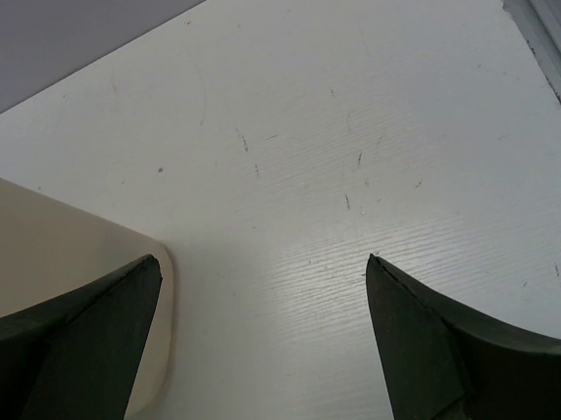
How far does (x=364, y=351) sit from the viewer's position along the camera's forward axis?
314 millimetres

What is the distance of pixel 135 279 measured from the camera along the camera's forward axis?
12.3cm

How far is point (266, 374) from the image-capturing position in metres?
0.339

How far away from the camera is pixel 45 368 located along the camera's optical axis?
76 millimetres

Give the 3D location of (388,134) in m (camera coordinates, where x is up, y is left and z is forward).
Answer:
(0.070, -0.101, 0.360)

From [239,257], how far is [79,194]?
0.255 metres

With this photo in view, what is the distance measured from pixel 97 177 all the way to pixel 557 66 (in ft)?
1.648

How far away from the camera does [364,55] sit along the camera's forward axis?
1.292ft

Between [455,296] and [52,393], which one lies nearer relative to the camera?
[52,393]

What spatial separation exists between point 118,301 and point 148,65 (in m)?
0.475

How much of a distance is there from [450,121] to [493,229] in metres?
0.103

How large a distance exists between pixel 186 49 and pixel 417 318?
1.592 feet

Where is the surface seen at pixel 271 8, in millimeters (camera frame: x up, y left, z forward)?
(238, 11, 458)

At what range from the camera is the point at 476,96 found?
1.114 feet

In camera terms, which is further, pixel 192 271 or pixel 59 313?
pixel 192 271

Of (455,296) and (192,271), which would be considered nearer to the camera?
(455,296)

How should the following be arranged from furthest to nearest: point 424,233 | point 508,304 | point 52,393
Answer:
point 424,233, point 508,304, point 52,393

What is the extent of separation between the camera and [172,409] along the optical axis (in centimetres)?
36.3

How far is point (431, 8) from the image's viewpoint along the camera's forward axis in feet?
1.249

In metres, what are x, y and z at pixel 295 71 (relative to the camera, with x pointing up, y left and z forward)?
(0.150, -0.016, 0.420)

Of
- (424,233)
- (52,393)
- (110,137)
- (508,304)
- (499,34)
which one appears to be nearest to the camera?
(52,393)

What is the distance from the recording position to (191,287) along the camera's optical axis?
1.288ft

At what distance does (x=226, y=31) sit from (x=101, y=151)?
0.724ft
